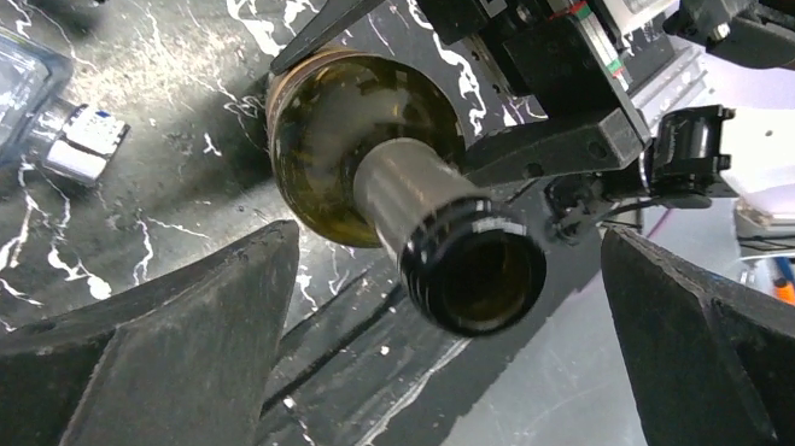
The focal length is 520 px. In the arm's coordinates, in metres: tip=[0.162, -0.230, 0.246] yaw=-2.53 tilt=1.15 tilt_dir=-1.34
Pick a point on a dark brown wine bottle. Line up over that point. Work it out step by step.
Dark brown wine bottle: at (364, 134)
Spot straight below the gripper: (347, 236)
Offset right in the image ≈ -0.004 m
Offset up in the image ≈ 0.036 m
Image right, in the arm's axes = (cos(yaw), sin(yaw)) = (cos(-2.53), sin(-2.53)) = (-0.819, -0.574)
Image up, in the arm's axes = (-sin(yaw), cos(yaw)) = (0.574, -0.819)
Move = offset right × image right + offset up × image up = -0.004 × (-0.819, -0.574) + 0.036 × (0.574, -0.819) = (0.024, -0.027) m
Goal = tip + move = (0.162, -0.230) + (0.024, -0.027) = (0.186, -0.257) m
Length of the move = √(0.024² + (-0.027)²) = 0.036 m
Lined up to begin with (within 0.02 m)? 0.036 ≥ 0.02, so no
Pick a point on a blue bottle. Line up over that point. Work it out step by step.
Blue bottle: at (19, 124)
Spot straight below the gripper: (347, 236)
Offset right in the image ≈ -0.100 m
Offset up in the image ≈ 0.046 m
Image right, in the arm's axes = (cos(yaw), sin(yaw)) = (cos(-2.53), sin(-2.53)) = (-0.819, -0.574)
Image up, in the arm's axes = (-sin(yaw), cos(yaw)) = (0.574, -0.819)
Move = offset right × image right + offset up × image up = -0.100 × (-0.819, -0.574) + 0.046 × (0.574, -0.819) = (0.108, 0.020) m
Goal = tip + move = (0.162, -0.230) + (0.108, 0.020) = (0.270, -0.210) m
Length of the move = √(0.108² + 0.020²) = 0.110 m
Lined up to begin with (within 0.02 m)? 0.110 ≥ 0.02, so no
